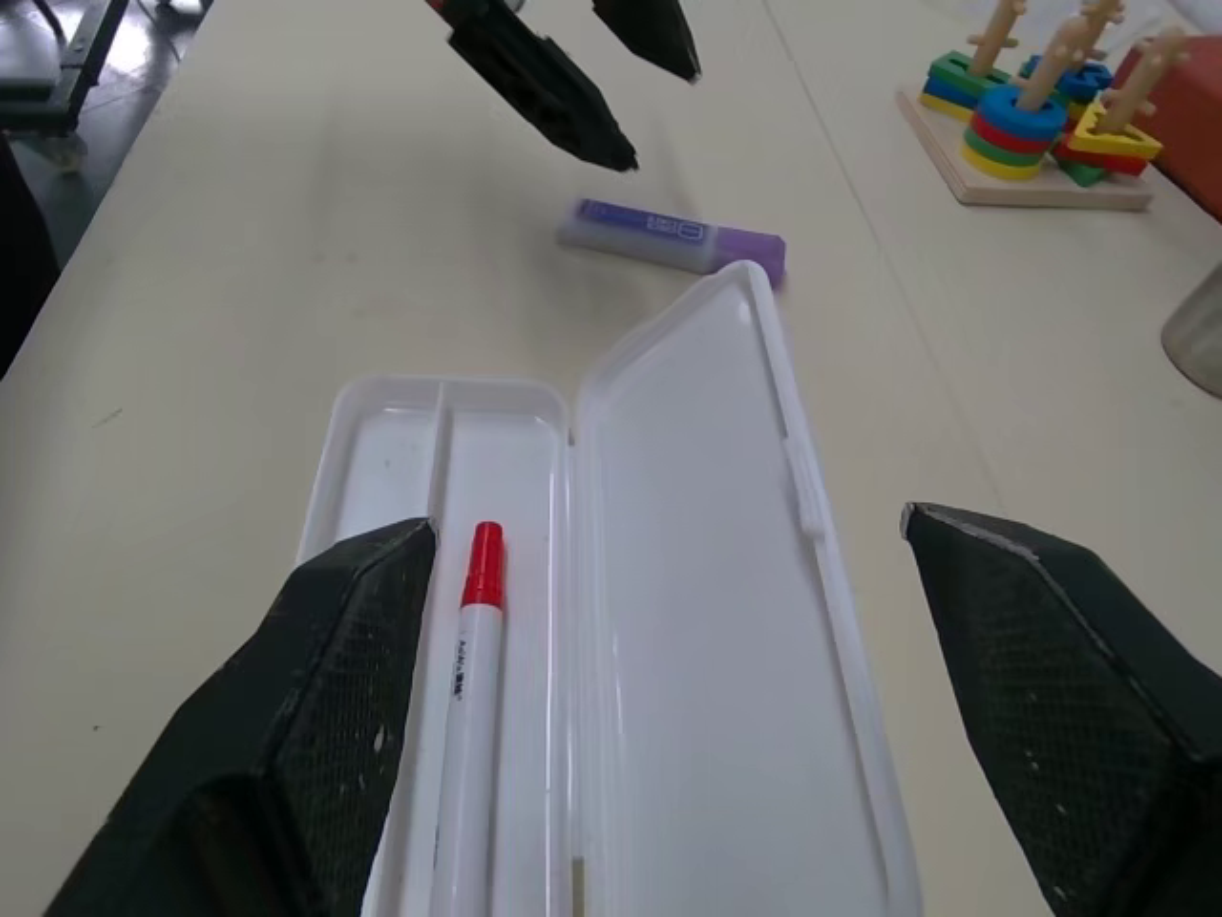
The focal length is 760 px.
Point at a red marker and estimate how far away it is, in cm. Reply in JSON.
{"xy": [470, 669], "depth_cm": 22.9}
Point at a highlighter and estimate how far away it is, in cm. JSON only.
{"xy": [669, 232], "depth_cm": 36.9}
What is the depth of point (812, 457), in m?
0.185
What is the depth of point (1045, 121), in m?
0.442
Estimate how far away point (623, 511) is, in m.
0.253
